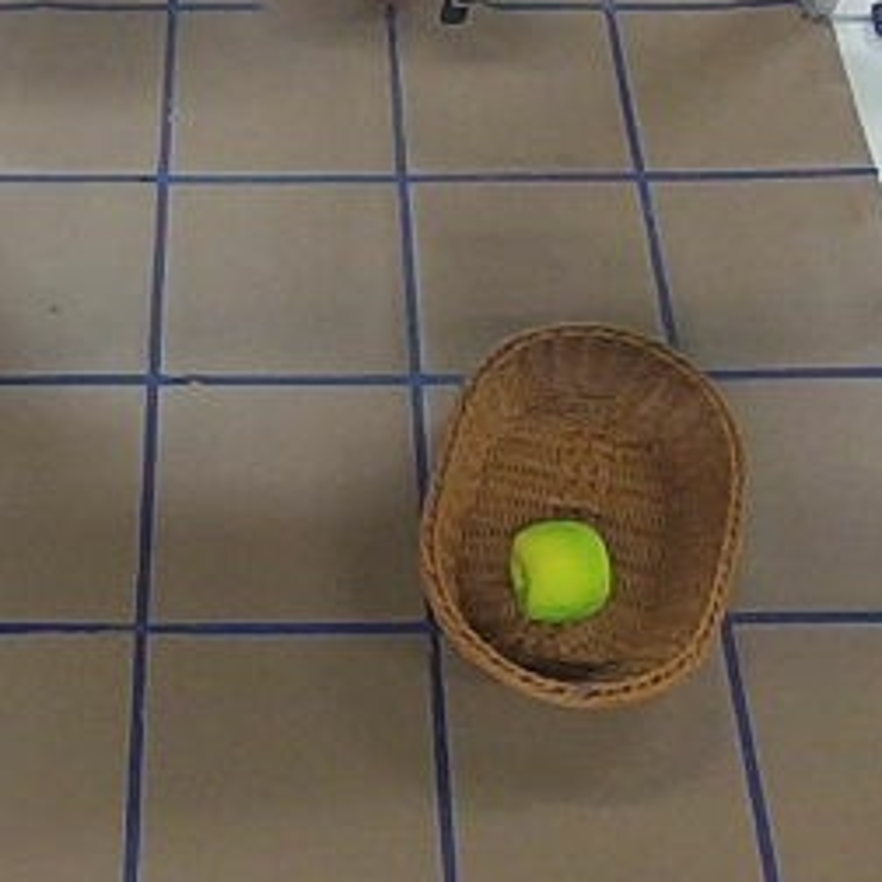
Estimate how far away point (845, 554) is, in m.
1.09
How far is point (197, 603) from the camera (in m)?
1.08
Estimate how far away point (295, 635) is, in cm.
106.0
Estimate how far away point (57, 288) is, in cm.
123.5
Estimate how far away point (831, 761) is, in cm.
100.4
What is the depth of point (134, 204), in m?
1.28
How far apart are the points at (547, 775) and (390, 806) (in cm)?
12.6
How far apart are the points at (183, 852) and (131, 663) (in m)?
0.16
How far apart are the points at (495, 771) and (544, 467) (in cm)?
26.8
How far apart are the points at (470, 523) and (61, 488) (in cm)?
35.8
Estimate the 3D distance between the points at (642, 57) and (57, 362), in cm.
71.5
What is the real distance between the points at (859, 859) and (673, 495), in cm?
31.4
